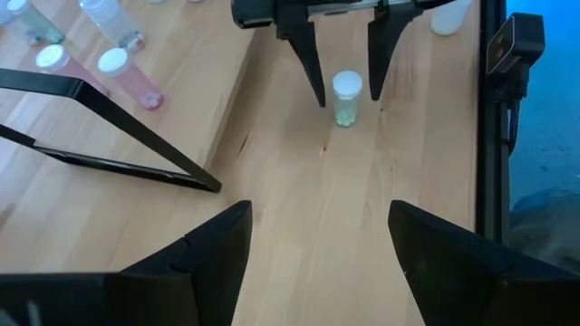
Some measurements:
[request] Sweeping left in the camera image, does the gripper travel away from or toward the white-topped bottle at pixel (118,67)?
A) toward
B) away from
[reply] A)
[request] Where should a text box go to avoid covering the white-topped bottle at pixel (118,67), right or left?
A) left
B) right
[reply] B)
